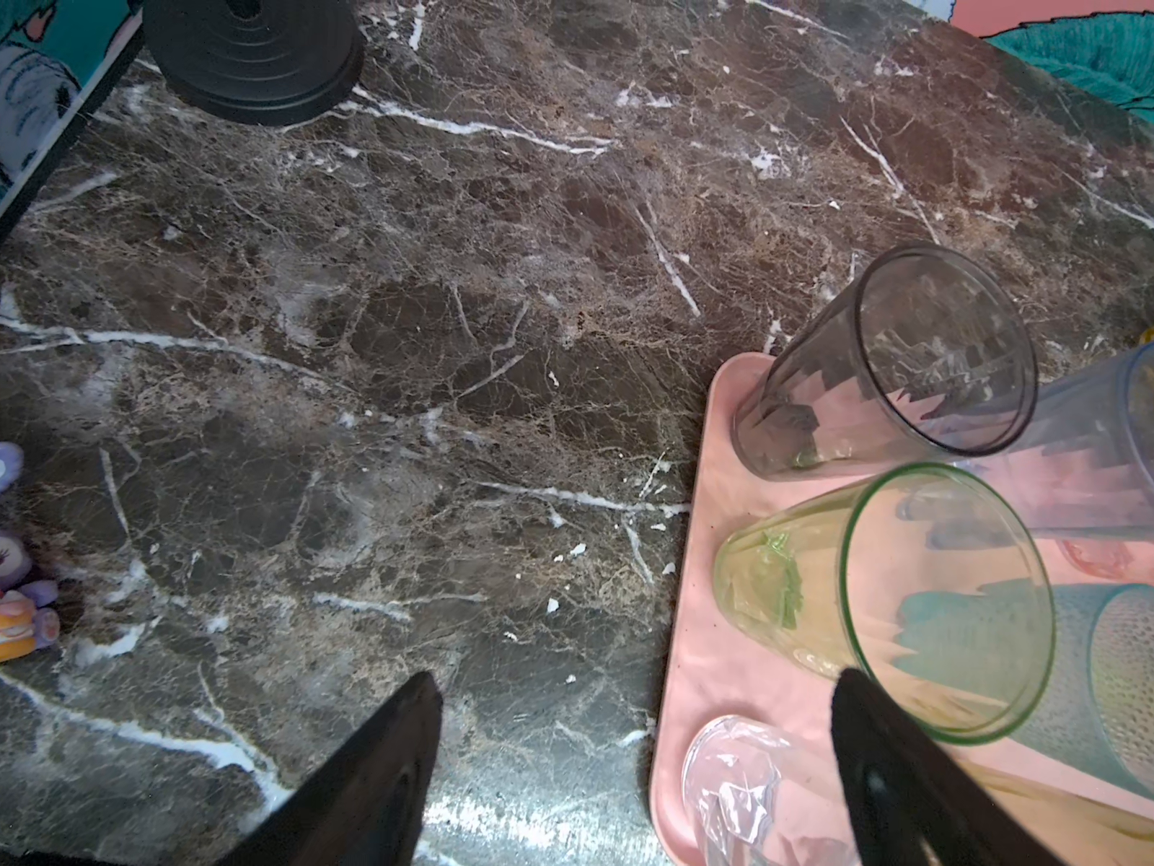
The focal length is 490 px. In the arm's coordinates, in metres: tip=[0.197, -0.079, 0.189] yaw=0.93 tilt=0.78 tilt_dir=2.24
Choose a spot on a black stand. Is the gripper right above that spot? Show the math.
Black stand: pixel (258, 61)
Spot straight below the gripper: (542, 618)
Error right in the image ~ -0.181 m
Error up in the image ~ 0.296 m
Image right, in the arm's axes = (cos(yaw), sin(yaw)) = (cos(0.93), sin(0.93)) = (0.598, 0.802)
Image up, in the arm's axes = (-sin(yaw), cos(yaw)) = (-0.802, 0.598)
Move = error right * image right + error up * image up = -0.181 * (0.598, 0.802) + 0.296 * (-0.802, 0.598) = (-0.346, 0.032) m
Target = tip + move = (0.197, -0.079) + (-0.346, 0.032) = (-0.149, -0.047) m
Length of the move = sqrt((-0.346)**2 + 0.032**2) = 0.347 m
Lined up (within 0.02 m)? 0.347 >= 0.02, so no
